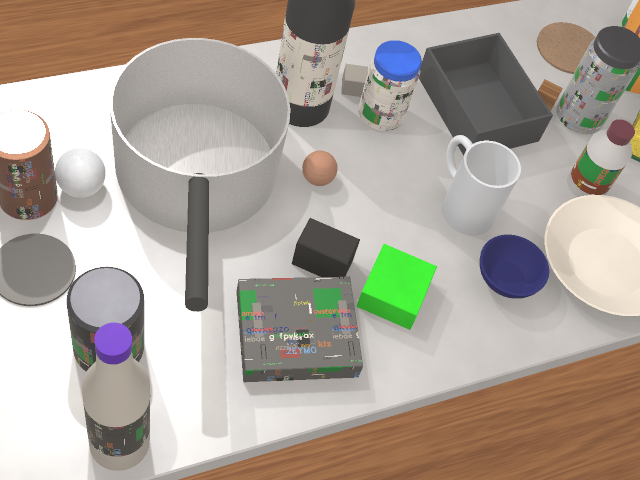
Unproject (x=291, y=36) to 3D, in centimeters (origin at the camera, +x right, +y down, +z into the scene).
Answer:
(-3.3, -23.4, 112.9)

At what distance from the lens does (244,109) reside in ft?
4.003

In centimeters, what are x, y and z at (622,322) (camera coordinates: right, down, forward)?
(35.7, 9.7, 115.8)

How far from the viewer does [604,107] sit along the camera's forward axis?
1.258 metres

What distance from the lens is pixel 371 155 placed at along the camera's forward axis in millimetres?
1237

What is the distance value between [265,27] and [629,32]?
1.278 meters

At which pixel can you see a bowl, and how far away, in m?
[513,266], 1.173 m

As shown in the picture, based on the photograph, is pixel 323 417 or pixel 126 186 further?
pixel 126 186

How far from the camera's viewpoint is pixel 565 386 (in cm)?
195.4

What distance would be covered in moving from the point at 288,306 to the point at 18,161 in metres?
0.322

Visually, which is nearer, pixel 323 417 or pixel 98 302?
pixel 98 302

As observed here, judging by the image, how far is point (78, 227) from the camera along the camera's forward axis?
111.8cm

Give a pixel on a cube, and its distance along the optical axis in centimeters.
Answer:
[354, 80], 126.2 centimeters

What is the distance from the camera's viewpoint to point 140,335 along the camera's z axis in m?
0.992

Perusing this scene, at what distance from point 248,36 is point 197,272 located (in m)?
1.482

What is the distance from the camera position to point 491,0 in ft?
8.302

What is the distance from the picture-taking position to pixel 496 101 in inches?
51.76

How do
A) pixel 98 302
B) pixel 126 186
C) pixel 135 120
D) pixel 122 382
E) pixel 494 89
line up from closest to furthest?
pixel 122 382 < pixel 98 302 < pixel 126 186 < pixel 135 120 < pixel 494 89

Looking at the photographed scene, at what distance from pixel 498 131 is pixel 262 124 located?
0.966 ft
